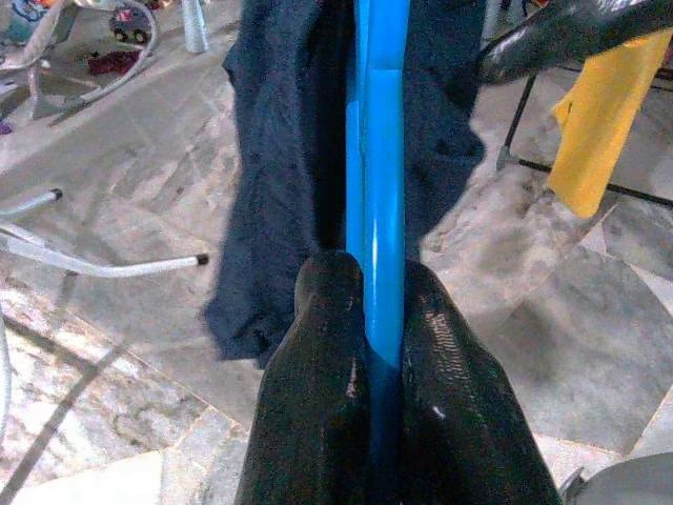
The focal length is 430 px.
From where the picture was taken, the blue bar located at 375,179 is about 0.078 metres away.
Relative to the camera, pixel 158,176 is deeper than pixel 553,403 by 0.346 metres.
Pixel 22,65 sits 1.171 metres from the camera.
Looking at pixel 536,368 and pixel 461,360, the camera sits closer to pixel 461,360.
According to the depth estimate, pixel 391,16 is 0.078 metres from the camera.
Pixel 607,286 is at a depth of 0.939 metres.
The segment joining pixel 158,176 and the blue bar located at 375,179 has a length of 1.158 metres.
